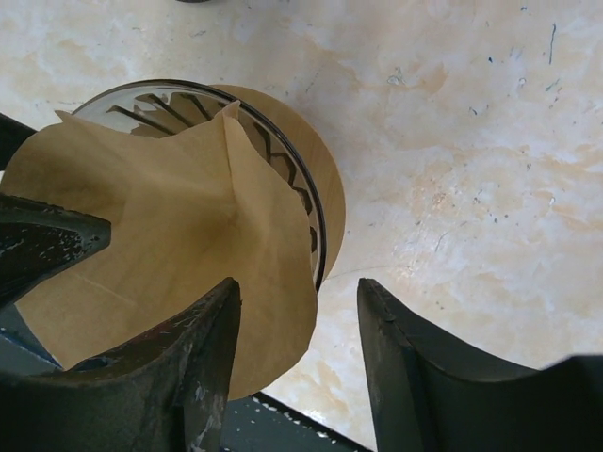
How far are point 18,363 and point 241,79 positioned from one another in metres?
0.313

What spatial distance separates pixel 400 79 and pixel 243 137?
199mm

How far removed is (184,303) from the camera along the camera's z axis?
17.7 cm

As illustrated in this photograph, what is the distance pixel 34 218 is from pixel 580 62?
314 millimetres

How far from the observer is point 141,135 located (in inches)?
6.03

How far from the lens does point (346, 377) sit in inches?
13.01

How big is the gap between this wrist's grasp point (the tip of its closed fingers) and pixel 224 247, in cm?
5.1

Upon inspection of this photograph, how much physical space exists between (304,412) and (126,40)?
1.058 ft

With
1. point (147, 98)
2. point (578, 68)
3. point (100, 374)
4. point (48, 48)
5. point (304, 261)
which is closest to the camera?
point (100, 374)

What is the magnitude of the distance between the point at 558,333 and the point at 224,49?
32.2cm

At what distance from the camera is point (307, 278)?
0.396ft

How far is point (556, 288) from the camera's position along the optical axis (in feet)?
0.961

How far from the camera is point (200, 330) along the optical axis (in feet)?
0.311

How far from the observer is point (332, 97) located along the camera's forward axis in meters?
0.284

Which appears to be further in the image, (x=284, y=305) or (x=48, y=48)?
(x=48, y=48)

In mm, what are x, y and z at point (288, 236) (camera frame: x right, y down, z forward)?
(-4, 3, 119)

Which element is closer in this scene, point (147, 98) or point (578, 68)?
point (147, 98)

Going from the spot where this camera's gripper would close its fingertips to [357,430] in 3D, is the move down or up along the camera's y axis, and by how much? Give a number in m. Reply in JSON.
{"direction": "down", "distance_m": 0.152}

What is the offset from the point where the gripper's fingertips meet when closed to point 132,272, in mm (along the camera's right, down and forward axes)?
(-68, -3, 17)

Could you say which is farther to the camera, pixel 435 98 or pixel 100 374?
pixel 435 98

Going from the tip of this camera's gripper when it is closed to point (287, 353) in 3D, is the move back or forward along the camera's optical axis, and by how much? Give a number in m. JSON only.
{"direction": "back", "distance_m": 0.019}

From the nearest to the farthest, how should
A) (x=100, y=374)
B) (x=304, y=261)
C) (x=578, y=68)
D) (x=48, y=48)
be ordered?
(x=100, y=374) → (x=304, y=261) → (x=578, y=68) → (x=48, y=48)

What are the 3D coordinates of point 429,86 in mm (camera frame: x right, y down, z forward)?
(87, -95, 275)

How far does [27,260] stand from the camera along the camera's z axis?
0.129 meters

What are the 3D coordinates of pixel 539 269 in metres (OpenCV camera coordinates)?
(0.174, 0.032, 0.292)

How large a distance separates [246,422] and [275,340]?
256mm

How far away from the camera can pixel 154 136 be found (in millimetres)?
155
